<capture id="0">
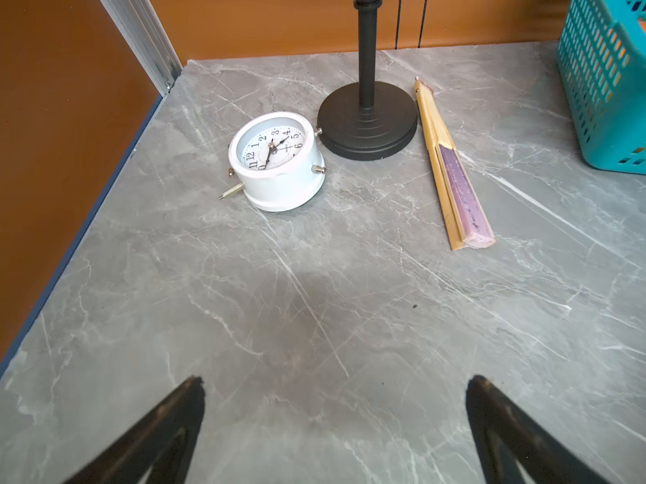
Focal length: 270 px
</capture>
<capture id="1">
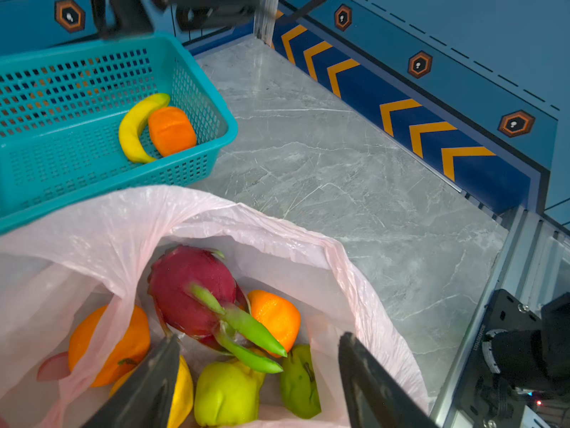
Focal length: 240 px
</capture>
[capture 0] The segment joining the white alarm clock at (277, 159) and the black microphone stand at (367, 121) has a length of 11.2 cm.
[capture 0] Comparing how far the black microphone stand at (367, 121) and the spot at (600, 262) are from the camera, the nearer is the spot at (600, 262).
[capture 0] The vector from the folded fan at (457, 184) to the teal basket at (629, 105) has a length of 12.7 cm.
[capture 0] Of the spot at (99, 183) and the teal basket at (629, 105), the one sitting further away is the spot at (99, 183).
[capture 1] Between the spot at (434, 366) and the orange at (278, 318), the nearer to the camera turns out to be the orange at (278, 318).
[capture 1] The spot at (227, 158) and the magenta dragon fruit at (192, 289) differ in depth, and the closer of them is the magenta dragon fruit at (192, 289).
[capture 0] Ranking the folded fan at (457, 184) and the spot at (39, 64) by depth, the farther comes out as the spot at (39, 64).
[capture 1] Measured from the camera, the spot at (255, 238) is 17.7 cm away.
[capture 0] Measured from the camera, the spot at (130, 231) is 28.4 cm away.
